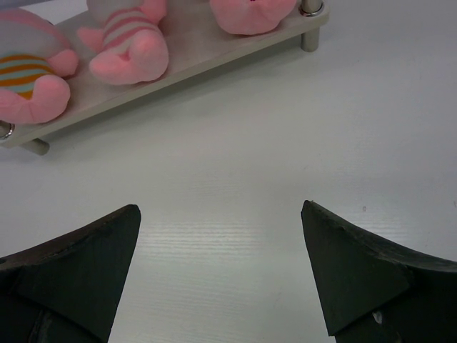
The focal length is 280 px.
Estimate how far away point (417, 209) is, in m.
0.306
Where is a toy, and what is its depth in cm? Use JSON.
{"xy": [36, 61], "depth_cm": 36.4}
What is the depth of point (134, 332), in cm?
33.3
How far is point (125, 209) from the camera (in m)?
0.134
